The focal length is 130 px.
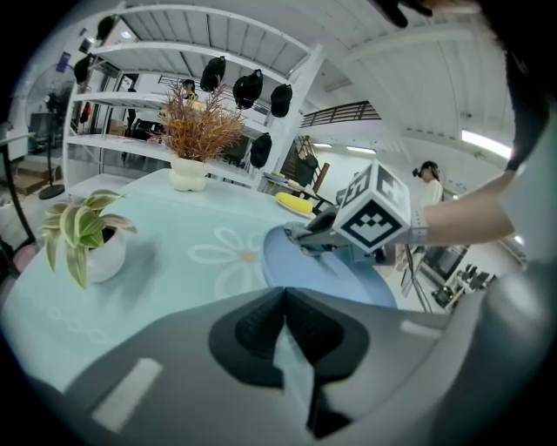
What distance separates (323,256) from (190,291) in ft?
0.794

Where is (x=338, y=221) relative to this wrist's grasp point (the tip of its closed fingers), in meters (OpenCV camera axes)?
(0.059, -0.054, 0.035)

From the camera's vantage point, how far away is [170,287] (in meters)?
0.098

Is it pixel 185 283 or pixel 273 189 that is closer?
pixel 185 283

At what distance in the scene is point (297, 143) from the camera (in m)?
5.139

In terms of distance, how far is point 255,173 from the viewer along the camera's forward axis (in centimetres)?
103.5

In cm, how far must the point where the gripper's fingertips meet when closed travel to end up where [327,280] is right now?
13.2

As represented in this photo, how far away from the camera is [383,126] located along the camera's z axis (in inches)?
92.44

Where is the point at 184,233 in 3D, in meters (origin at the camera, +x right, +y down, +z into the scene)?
(-0.145, 0.018, 0.169)

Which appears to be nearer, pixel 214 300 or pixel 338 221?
pixel 214 300

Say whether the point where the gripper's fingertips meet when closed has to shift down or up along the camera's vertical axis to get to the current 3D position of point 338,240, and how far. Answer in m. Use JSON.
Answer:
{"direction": "up", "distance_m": 0.025}

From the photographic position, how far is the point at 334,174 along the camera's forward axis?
14.837 feet

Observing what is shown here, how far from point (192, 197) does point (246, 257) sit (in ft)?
0.711

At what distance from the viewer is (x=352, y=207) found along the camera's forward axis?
0.129 metres

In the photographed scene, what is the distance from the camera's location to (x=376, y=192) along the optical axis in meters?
0.108

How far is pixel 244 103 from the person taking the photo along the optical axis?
68.3 centimetres

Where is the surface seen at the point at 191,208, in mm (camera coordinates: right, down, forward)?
(-182, -27, 233)

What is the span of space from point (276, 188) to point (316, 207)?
816mm

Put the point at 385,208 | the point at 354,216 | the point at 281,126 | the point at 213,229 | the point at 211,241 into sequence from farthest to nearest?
the point at 281,126, the point at 213,229, the point at 211,241, the point at 354,216, the point at 385,208

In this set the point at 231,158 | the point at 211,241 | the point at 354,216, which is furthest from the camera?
the point at 231,158

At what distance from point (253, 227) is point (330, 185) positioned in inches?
195.35

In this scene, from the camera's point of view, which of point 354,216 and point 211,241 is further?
point 211,241

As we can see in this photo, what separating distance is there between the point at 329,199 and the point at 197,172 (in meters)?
4.836

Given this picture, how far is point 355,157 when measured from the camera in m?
3.928

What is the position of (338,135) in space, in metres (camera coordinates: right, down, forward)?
(2.038, -3.103, 3.985)

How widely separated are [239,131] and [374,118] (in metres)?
4.242

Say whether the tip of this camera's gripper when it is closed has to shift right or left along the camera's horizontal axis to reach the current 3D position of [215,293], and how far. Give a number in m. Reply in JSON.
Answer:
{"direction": "left", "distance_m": 0.077}
